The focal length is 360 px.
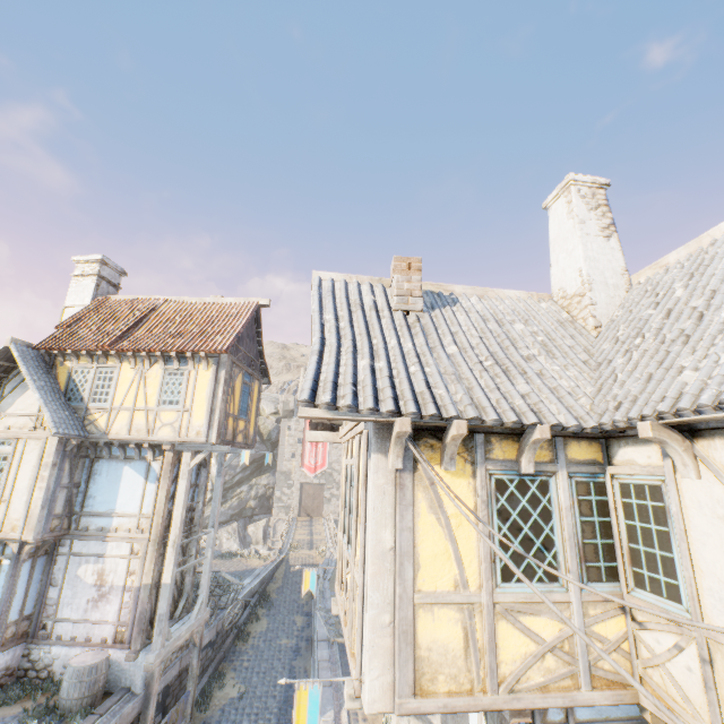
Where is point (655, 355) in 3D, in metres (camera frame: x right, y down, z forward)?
(3.66, -0.08, 4.51)

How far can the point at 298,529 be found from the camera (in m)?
35.4

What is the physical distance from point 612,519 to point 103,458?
1425 centimetres

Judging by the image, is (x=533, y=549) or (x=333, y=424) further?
(x=333, y=424)

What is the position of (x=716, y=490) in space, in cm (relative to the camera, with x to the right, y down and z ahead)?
(335, 121, 342)

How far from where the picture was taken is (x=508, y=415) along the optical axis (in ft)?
13.9

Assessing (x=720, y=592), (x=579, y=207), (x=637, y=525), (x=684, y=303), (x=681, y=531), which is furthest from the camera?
(x=579, y=207)

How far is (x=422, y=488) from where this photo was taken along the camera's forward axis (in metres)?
4.34

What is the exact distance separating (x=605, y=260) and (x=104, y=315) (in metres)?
16.6

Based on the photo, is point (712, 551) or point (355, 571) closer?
point (712, 551)

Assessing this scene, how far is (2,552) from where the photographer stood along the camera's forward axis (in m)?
10.7

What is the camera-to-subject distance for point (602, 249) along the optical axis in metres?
7.04

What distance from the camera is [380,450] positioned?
14.5ft

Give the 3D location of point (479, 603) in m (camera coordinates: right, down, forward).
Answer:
(1.32, 2.72, 4.08)

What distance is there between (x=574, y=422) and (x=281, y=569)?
979 inches

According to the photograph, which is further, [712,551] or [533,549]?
[533,549]

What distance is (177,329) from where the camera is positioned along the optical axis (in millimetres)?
13594

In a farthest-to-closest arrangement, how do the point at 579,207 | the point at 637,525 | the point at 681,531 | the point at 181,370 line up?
the point at 181,370
the point at 579,207
the point at 637,525
the point at 681,531

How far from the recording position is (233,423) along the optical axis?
43.1 ft

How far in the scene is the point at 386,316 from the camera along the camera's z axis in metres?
6.11

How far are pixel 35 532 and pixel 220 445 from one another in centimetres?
551

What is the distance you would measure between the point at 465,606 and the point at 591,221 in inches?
286

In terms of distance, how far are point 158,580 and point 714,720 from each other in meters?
13.8
